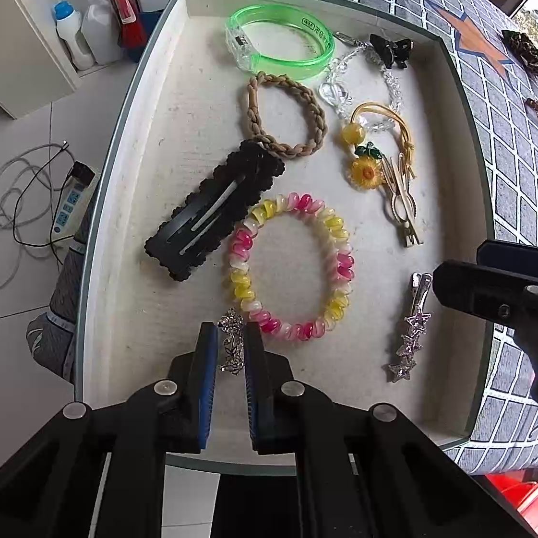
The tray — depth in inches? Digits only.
6.4
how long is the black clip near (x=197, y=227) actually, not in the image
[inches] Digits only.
3.1
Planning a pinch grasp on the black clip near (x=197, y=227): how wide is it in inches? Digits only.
1.1
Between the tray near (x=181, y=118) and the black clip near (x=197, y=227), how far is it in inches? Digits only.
2.8
